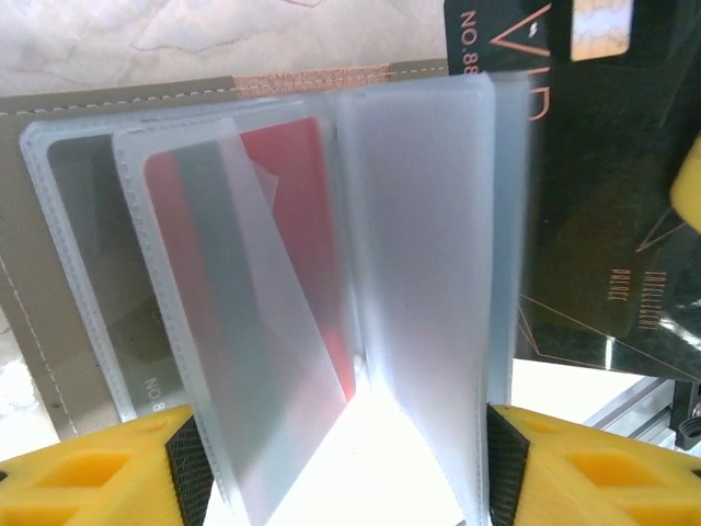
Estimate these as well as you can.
Query: Which object is closer to the gripper's fingertips, the black card at [592, 218] or the spread sleeves at [427, 241]?
Result: spread sleeves
Query: Should the gripper move up or down in the image if it needs to get away from the red card at [296, 218]?
Result: down
Query: In the picture, would the spread sleeves at [427, 241] be moved right or left to get to the red card at [296, 218]?
Result: left
